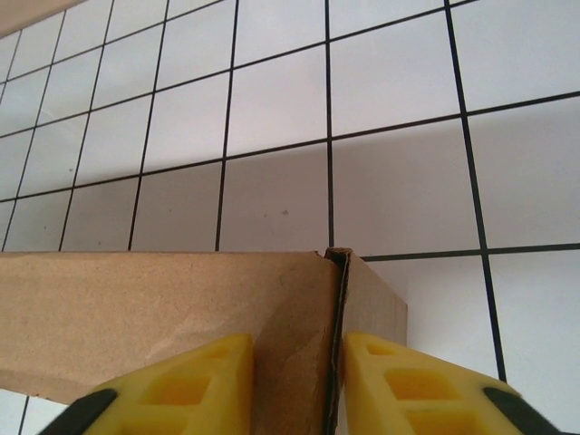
<question>What is the range offset of the spot at pixel (137, 191) behind the spot at pixel (512, 68)? Report lengths in cm. Leave out the unit.</question>
<answer>10.9</answer>
<question>What is the range offset of the spot at pixel (61, 201) behind the spot at pixel (396, 43)? Report lengths in cm. Leave out the unit.</question>
<answer>10.9</answer>
<question>What is the range offset of the box at (136, 308) behind the spot at pixel (319, 404)? Report lengths in cm. Leave out the unit.</question>
<answer>3.0</answer>
<question>The spot at pixel (61, 201) to the box at (136, 308), how far? Report lengths in cm. Leave out the unit.</question>
<answer>35.9</answer>
<question>Give me the range from the camera to the spot at pixel (360, 402). Report lengths in cm. Leave out the unit.</question>
<answer>7.1</answer>
<question>how about the spot at pixel (345, 362), is it farther than 7 centimetres from the camera</question>
<answer>Yes</answer>
